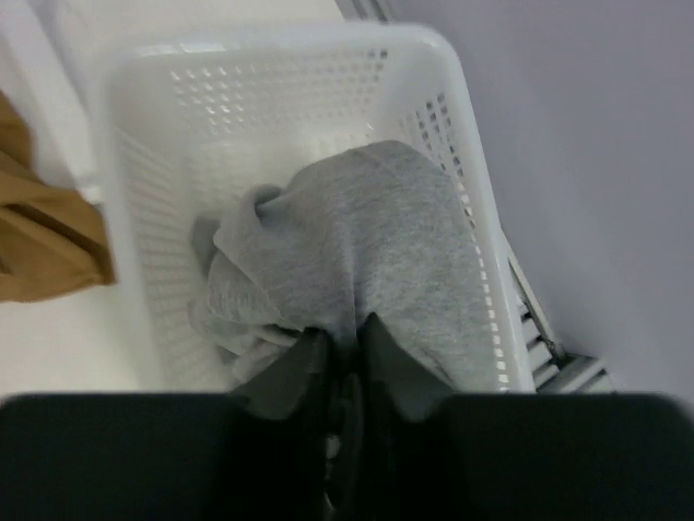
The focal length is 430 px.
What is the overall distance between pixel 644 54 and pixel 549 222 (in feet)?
0.58

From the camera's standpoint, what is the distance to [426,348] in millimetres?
147

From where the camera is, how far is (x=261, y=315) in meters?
0.15

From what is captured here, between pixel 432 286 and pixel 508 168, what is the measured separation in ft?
1.10

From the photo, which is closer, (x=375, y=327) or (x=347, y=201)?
(x=375, y=327)

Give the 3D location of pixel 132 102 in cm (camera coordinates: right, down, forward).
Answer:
(-14.3, -10.6, 28.6)

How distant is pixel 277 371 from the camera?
0.09 m

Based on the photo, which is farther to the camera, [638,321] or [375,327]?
[638,321]

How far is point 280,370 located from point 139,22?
404 mm

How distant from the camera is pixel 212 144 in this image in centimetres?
37.9

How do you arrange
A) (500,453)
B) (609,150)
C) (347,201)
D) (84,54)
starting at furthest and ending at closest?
(84,54), (609,150), (347,201), (500,453)

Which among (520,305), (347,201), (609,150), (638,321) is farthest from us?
(520,305)

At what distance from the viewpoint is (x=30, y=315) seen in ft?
1.10

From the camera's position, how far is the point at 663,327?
365mm

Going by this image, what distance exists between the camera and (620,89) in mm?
304

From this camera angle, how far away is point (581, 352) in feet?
1.56

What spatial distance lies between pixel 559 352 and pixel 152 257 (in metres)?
0.43

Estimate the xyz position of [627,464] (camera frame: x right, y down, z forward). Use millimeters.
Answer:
(21, 15, 31)

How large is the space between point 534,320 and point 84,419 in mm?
505

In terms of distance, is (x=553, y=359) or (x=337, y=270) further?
(x=553, y=359)

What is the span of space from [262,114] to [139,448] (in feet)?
1.21

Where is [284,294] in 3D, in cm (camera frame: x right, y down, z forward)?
(-2.0, 1.1, 13.6)

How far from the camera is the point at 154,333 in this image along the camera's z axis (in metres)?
0.26
